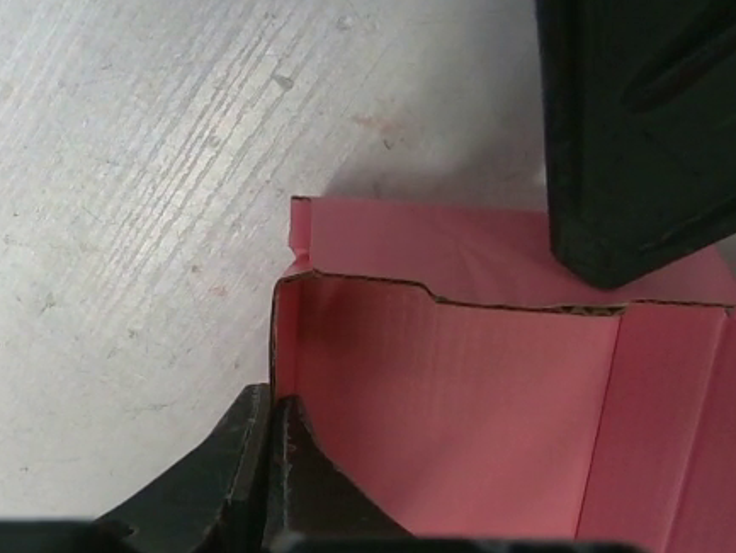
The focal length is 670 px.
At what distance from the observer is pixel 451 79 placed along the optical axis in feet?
0.490

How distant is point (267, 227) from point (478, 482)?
3.34 inches

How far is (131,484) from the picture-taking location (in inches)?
6.70

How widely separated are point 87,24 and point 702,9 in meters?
0.123

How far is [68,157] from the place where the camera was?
5.95 inches

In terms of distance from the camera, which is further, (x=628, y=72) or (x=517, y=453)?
(x=517, y=453)

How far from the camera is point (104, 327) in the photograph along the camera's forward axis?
16.1 cm

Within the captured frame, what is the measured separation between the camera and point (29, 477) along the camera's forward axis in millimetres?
170

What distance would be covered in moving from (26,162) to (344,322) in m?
0.085

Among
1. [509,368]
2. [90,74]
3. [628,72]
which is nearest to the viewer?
[628,72]

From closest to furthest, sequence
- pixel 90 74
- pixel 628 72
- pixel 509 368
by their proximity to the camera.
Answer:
1. pixel 628 72
2. pixel 90 74
3. pixel 509 368

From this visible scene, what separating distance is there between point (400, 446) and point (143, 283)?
76 millimetres

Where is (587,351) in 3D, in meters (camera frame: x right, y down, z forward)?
(0.054, 0.019, 0.170)

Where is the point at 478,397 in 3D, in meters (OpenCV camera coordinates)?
(0.027, 0.030, 0.170)

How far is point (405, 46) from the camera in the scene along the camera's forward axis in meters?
0.148

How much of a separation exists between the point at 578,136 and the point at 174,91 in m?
0.094

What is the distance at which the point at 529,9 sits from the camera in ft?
0.481

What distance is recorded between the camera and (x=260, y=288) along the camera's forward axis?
6.25 inches

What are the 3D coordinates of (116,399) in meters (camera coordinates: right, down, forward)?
(-0.065, 0.031, 0.165)

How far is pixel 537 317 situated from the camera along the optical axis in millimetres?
168

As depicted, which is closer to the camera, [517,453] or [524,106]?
[524,106]

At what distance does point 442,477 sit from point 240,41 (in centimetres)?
11.6

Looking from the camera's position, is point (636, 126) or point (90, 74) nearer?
point (636, 126)
